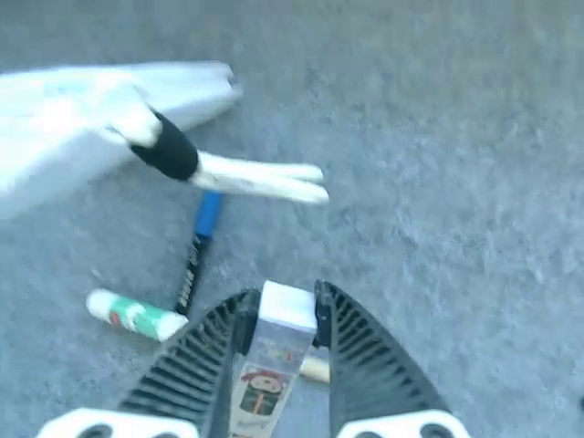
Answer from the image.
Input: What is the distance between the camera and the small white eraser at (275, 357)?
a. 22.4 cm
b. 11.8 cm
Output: b
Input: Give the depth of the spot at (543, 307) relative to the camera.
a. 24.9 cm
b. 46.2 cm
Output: a
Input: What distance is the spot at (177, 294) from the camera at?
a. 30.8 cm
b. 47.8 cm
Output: a
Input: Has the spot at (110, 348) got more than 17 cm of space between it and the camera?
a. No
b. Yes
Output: b
